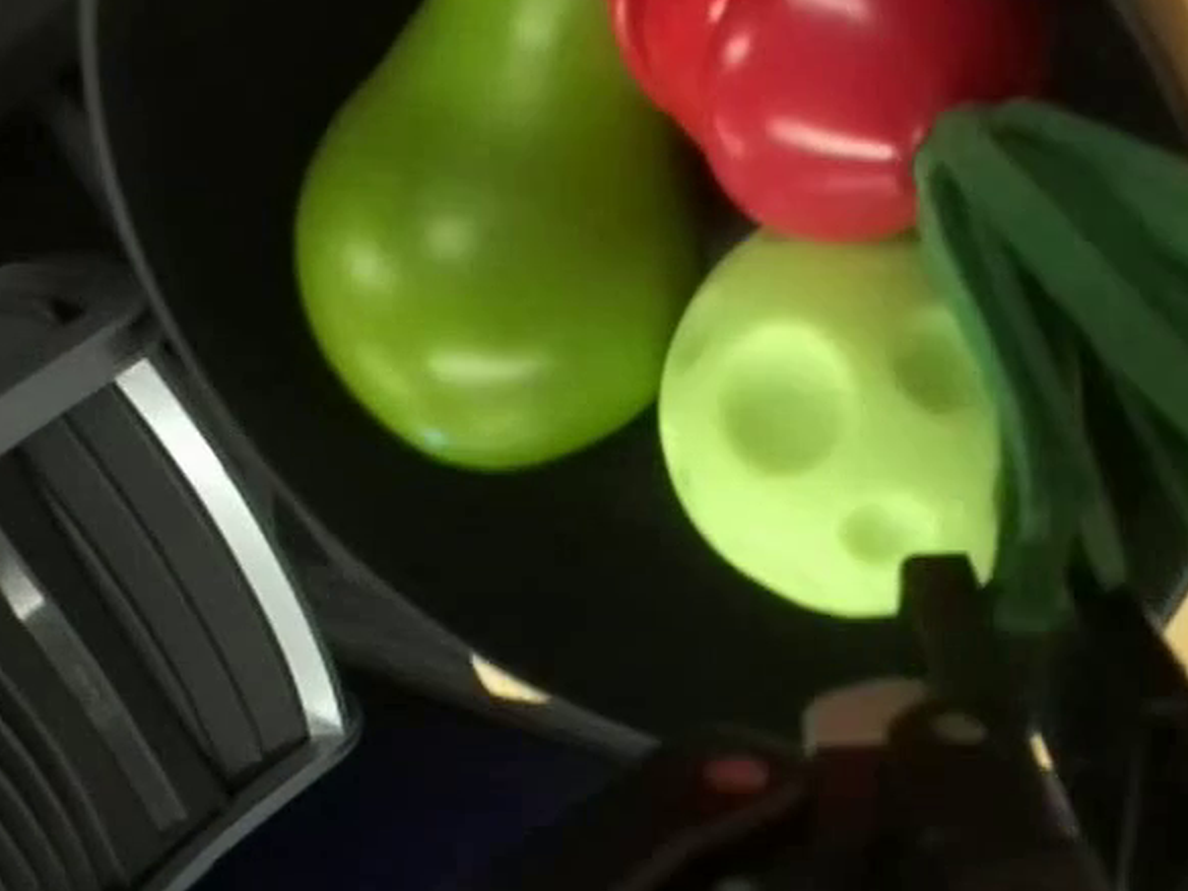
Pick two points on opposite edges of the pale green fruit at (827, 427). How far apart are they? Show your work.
True span ≈ 5.4 cm
Edge pixels: (827, 244), (827, 613)
Apparent span = 613 - 244 = 369 px
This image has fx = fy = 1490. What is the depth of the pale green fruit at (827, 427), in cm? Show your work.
Depth = focal length * true span / apparent span = 1490 * 5.4 / 369 = 21.8 cm
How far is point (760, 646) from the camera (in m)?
0.27
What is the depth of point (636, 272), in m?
0.22
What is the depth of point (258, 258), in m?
0.23
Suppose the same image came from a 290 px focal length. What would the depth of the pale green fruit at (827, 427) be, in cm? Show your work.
Depth = focal length * true span / apparent span = 290 * 5.4 / 369 = 4.2 cm
